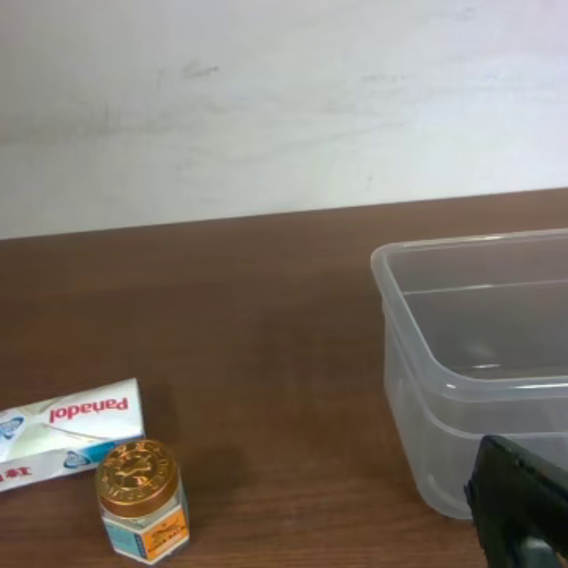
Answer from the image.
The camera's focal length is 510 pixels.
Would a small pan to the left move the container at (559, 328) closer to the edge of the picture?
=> Yes.
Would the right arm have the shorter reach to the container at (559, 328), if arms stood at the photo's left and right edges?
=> Yes.
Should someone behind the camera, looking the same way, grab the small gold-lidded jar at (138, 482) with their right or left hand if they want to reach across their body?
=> Right.
